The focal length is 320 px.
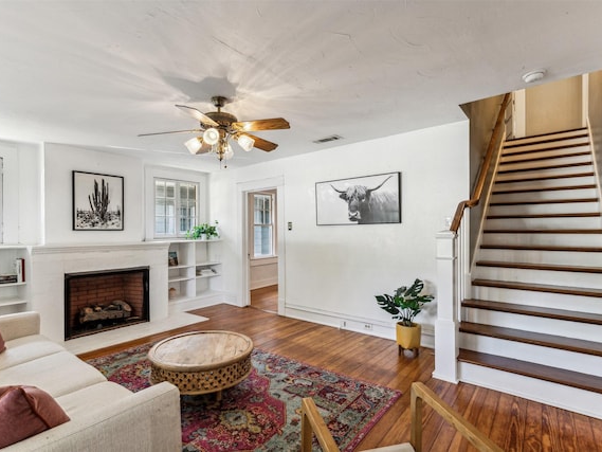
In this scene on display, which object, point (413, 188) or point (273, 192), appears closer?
point (413, 188)

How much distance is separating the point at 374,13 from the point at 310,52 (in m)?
0.46

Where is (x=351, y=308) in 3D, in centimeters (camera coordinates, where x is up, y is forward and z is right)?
(-110, 425, 67)

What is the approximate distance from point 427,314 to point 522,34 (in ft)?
9.10

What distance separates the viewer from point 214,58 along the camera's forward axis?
6.50 ft

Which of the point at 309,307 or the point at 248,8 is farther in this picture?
the point at 309,307

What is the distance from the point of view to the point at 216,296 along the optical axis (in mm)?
5701

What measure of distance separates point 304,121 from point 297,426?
2672mm

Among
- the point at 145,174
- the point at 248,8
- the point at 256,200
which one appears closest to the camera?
the point at 248,8

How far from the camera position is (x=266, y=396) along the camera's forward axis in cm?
251

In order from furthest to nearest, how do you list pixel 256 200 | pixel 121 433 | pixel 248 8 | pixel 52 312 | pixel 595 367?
pixel 256 200
pixel 52 312
pixel 595 367
pixel 248 8
pixel 121 433

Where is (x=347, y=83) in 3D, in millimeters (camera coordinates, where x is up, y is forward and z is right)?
(1079, 2406, 347)

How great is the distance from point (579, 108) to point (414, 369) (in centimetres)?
581

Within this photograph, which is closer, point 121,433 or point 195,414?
point 121,433

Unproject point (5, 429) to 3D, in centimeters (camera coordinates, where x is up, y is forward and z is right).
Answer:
(-67, 100, -97)

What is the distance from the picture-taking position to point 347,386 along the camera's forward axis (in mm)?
2673

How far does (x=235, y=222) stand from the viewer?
18.5ft

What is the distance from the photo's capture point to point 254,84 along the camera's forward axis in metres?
2.35

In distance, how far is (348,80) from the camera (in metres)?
2.37

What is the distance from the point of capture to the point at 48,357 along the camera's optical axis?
2180 millimetres

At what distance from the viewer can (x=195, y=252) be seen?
5600mm

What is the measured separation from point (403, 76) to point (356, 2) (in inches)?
37.2

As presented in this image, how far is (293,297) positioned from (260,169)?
2152mm
